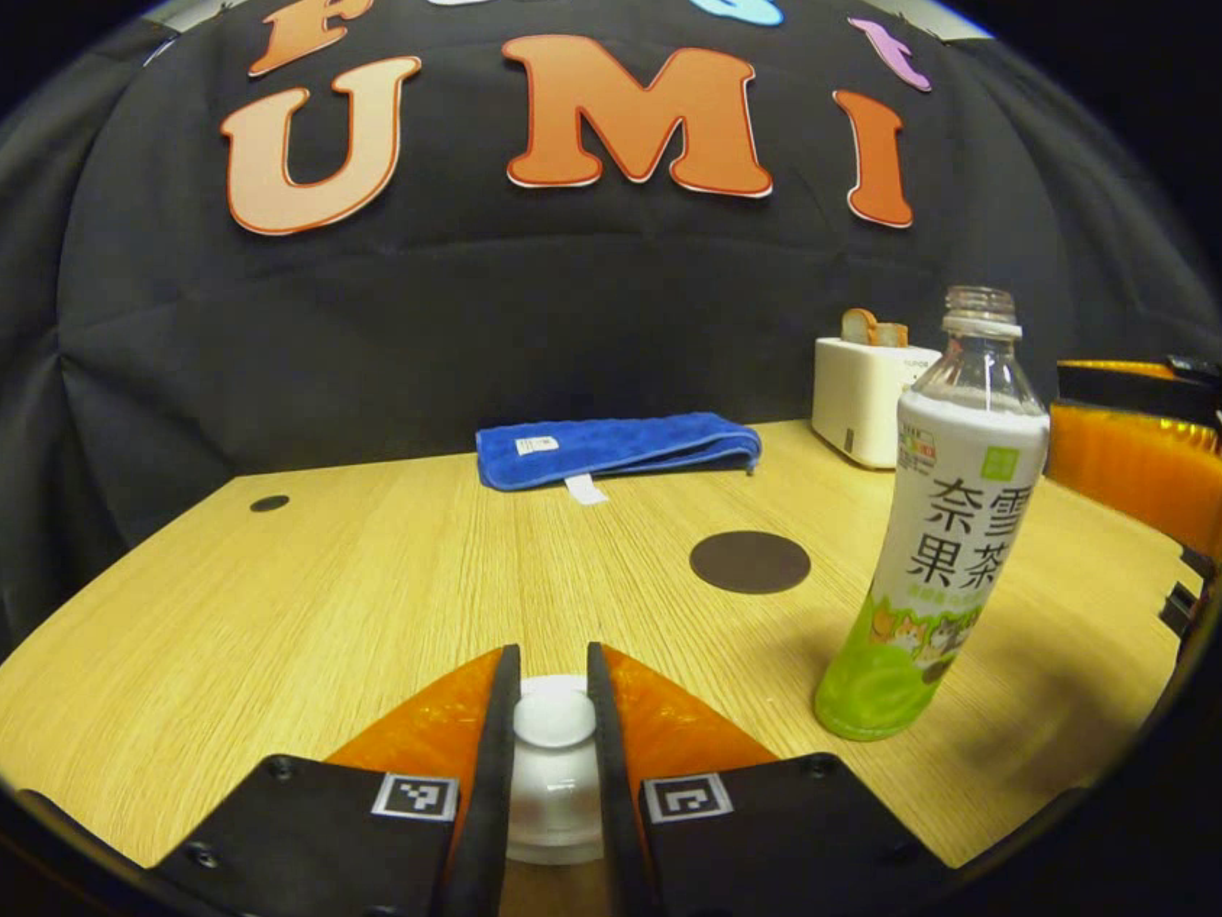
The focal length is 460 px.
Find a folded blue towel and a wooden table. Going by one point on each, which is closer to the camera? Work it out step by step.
Folded blue towel: pixel (620, 448), depth ≈ 56.1 cm
Wooden table: pixel (316, 597), depth ≈ 32.3 cm
Compare the depths: 32.3 < 56.1
Closer to the camera: wooden table
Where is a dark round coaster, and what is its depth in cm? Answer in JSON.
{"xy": [750, 562], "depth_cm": 33.1}
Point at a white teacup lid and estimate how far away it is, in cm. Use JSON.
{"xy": [555, 764], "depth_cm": 9.1}
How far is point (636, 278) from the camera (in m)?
0.56
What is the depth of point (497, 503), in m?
0.51
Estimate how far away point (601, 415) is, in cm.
64.7
